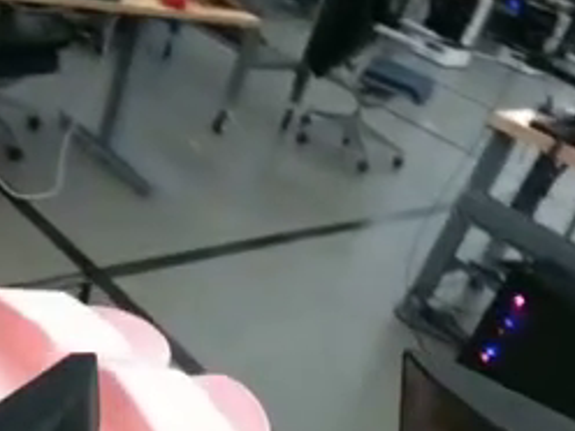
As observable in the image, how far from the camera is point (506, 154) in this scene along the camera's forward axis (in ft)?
8.82

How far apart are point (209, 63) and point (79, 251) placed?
2.85m

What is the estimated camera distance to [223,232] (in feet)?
9.91

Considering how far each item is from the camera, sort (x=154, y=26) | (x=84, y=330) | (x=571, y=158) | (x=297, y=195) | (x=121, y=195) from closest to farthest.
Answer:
(x=84, y=330) → (x=571, y=158) → (x=121, y=195) → (x=297, y=195) → (x=154, y=26)

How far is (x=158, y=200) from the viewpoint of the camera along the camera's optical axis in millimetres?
3062

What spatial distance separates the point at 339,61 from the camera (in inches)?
162.32

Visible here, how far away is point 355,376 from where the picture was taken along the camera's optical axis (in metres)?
2.44

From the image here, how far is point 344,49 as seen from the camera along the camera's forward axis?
13.375 ft

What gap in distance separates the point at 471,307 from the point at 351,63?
1.77 metres

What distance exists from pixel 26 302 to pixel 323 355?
209.7 cm

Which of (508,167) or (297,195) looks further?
(297,195)

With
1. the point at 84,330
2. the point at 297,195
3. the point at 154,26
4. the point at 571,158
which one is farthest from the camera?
the point at 154,26

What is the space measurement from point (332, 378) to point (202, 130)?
1.94 m

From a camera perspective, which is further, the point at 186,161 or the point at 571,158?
the point at 186,161

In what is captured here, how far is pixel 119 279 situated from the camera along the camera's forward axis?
242.9 centimetres

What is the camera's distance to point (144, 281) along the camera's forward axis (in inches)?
97.45

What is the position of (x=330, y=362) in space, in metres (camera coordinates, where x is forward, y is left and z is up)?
(2.462, -0.131, -0.481)

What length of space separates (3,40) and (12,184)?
540 millimetres

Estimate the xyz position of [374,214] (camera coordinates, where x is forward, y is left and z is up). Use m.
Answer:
(3.758, -0.405, 0.001)

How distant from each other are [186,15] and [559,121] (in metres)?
1.33

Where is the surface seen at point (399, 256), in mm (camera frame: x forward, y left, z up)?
(3417, -481, -184)

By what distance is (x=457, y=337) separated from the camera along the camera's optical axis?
9.372 ft
